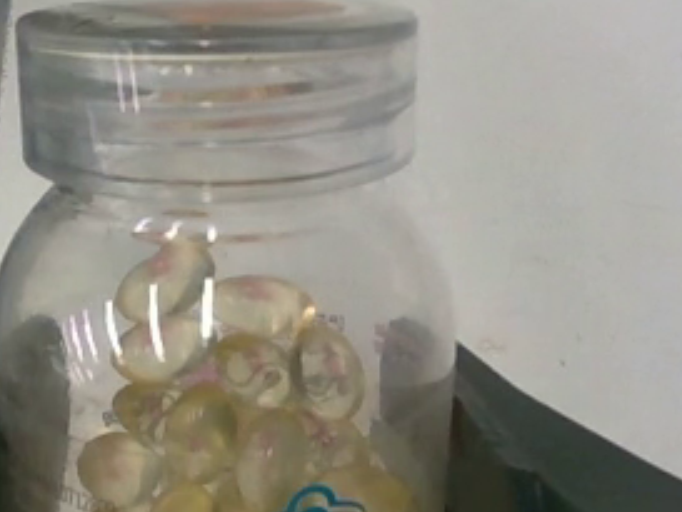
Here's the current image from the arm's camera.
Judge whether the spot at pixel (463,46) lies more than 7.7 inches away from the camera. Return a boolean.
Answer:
true
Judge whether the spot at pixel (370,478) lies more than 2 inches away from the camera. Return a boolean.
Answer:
true
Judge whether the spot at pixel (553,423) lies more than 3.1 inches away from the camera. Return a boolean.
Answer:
true
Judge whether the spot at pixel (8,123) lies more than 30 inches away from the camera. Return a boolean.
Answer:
false
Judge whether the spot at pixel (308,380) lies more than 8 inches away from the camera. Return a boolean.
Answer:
false
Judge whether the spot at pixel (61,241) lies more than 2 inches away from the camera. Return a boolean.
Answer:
true
